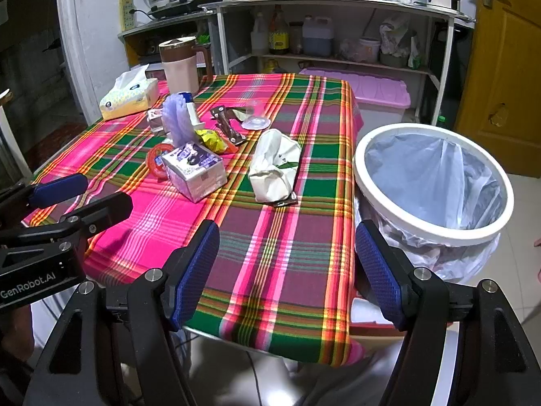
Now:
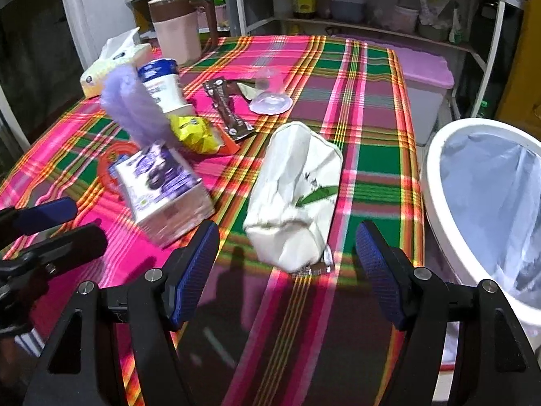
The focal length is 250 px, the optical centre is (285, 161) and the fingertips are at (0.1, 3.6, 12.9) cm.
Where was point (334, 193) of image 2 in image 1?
[296, 165]
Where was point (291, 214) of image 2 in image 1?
[273, 167]
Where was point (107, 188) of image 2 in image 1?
[151, 173]
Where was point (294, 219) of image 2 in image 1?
[274, 170]
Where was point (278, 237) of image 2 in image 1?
[266, 180]
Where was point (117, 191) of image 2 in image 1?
[159, 174]
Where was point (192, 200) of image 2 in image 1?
[216, 171]
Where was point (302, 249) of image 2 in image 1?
[279, 189]
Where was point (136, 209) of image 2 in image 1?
[184, 174]
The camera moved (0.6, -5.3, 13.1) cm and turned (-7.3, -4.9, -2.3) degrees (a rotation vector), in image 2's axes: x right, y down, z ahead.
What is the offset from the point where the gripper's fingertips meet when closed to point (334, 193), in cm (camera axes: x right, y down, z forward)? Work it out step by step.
Same point in image 1: (296, 165)
Lens distortion: small
Corrected for the turn = (296, 165) rotated by (7.3, 4.9, 2.3) degrees = (318, 134)
Shift in y = 134 - 193 = -59 px
Pixels from centre = 134 - 161 = -27 px
Depth = (focal length * move down - pixels from centre * move ahead) / shift = (250 * (-5.3) - (-27) * 13.1) / (-59) = (-1325 - (-353.7)) / (-59) = -971.3 / (-59) = 16.5 cm
Right of the camera = (x - centre x) * depth / focal length = (334 - 285) * 16.5 / 250 = 3.2 cm
Down from the camera = (y - centre y) * depth / focal length = (193 - 161) * 16.5 / 250 = 2.1 cm
Offset = (right, down, depth) - fingertips = (3.2, 2.1, 16.5) - (0.1, 3.6, 12.9) = (3.1, -1.5, 3.6) cm
Is that point where the fingertips would close? no
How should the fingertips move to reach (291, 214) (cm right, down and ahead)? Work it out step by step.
Same point in image 1: (273, 167)
Lens distortion: small
Corrected for the turn = (273, 167) rotated by (7.3, 4.9, 2.3) degrees = (295, 135)
Shift in y = 135 - 214 = -79 px
Pixels from centre = 135 - 161 = -26 px
Depth = (focal length * move down - pixels from centre * move ahead) / shift = (250 * (-5.3) - (-26) * 13.1) / (-79) = (-1325 - (-340.6)) / (-79) = -984.4 / (-79) = 12.5 cm
Right of the camera = (x - centre x) * depth / focal length = (291 - 285) * 12.5 / 250 = 0.3 cm
Down from the camera = (y - centre y) * depth / focal length = (214 - 161) * 12.5 / 250 = 2.6 cm
Offset = (right, down, depth) - fingertips = (0.3, 2.6, 12.5) - (0.1, 3.6, 12.9) = (0.2, -1.0, -0.4) cm
Is that point where the fingertips would close? maybe
